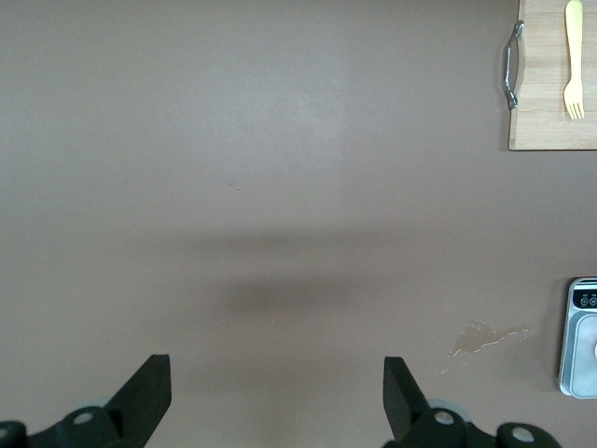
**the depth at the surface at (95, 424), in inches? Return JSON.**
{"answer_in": 4.0}

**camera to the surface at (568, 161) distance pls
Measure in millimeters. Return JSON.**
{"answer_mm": 543}

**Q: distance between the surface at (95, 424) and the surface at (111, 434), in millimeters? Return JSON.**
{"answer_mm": 7}

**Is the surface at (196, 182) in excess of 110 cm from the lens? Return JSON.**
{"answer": false}

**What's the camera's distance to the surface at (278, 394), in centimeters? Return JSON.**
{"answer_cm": 59.8}

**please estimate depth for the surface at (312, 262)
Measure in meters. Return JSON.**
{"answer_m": 0.559}

